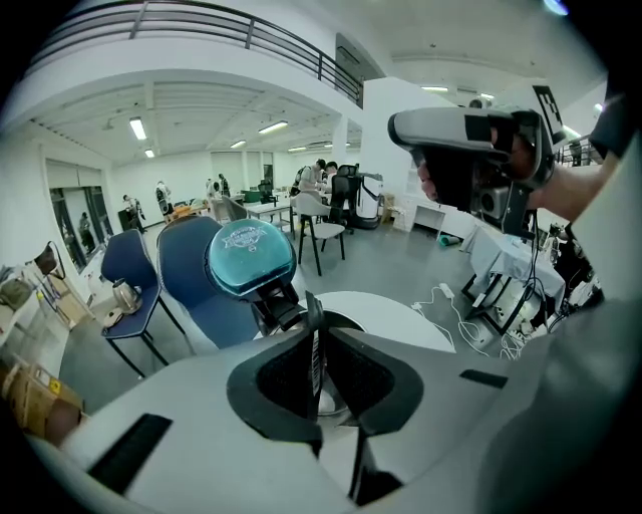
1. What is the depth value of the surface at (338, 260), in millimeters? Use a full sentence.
Along the camera's viewing axis, the surface at (338, 260) is 2107 millimeters out.
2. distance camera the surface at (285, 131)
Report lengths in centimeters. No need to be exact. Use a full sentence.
The distance between the lens and the surface at (285, 131) is 435 centimeters.
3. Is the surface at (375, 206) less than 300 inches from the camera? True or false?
True.
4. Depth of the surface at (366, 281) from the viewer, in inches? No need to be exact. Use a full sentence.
The depth of the surface at (366, 281) is 68 inches.
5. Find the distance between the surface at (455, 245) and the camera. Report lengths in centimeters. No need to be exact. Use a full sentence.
In camera coordinates, the surface at (455, 245) has a depth of 264 centimeters.
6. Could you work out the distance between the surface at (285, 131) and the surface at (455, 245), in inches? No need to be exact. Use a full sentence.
The surface at (285, 131) and the surface at (455, 245) sit about 240 inches from each other.
